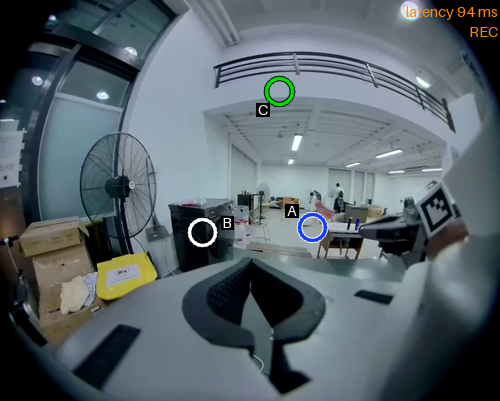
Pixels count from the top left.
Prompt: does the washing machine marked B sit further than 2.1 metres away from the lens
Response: No.

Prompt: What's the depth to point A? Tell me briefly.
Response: I'd estimate 3.86 metres.

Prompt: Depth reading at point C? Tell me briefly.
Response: 1.39 metres, roughly.

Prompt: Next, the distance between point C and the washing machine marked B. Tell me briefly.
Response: Close to 2.17 metres.

